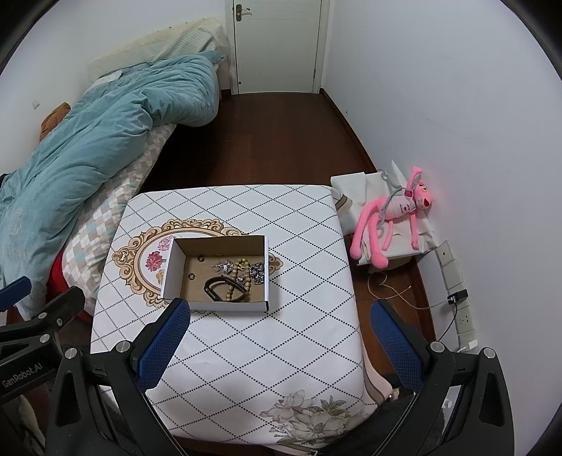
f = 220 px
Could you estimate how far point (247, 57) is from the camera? 150.9 centimetres
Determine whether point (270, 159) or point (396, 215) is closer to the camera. Point (396, 215)
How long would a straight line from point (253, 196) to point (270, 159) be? 84.4 centimetres
